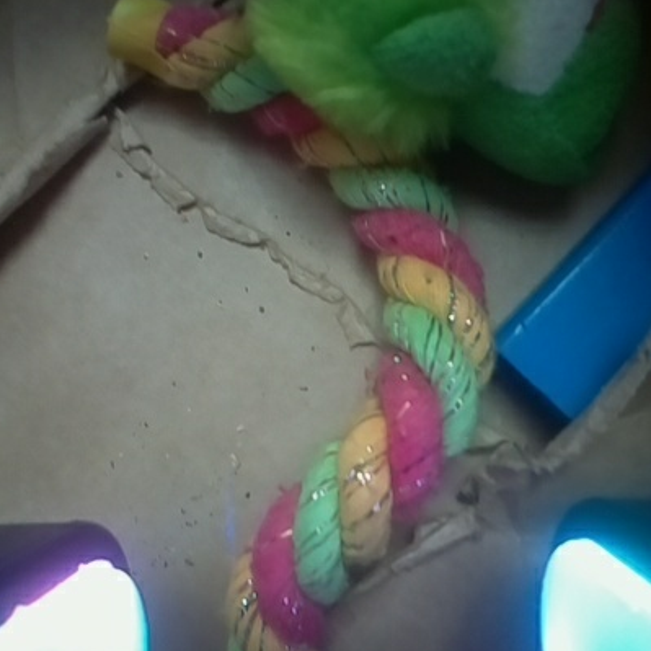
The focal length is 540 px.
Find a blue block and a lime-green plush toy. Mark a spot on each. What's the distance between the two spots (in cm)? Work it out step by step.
Blue block: at (650, 279), depth ≈ 8.7 cm
Lime-green plush toy: at (421, 51), depth ≈ 6.7 cm
Offset in the image plane ≈ 4.9 cm
Depth offset = 8.7 - 6.7 = 2.0 cm
Total distance = sqrt(offset in the image plane^2 + depth offset^2) = sqrt(4.9^2 + 2.0^2) = 5.3 cm
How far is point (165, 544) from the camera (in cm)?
10.5
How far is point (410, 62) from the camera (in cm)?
6.8
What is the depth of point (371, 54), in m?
0.07
